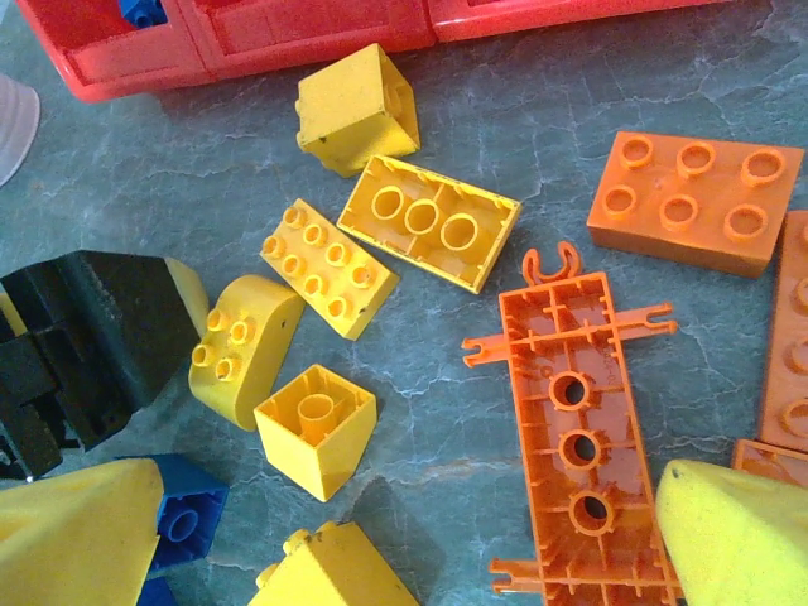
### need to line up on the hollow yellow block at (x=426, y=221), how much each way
You'd go 0.006 metres to the right and 0.019 metres up.

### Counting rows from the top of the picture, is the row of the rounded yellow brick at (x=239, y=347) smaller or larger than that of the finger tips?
The row number is smaller for the rounded yellow brick at (x=239, y=347).

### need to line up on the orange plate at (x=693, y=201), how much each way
You'd go 0.077 metres to the right and 0.038 metres up.

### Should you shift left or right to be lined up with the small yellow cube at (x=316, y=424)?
Left, I think.

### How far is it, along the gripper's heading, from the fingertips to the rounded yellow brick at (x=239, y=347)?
Looks like 0.106 metres.

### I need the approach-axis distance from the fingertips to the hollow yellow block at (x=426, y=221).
0.104 metres along the approach axis.

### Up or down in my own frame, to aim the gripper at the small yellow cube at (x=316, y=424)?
In the gripper's own frame, pointing straight at the small yellow cube at (x=316, y=424) requires the gripper to move down.

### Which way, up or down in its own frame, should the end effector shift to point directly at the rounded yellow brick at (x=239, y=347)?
To aim directly at the rounded yellow brick at (x=239, y=347), the end effector must shift, in its own frame, down.

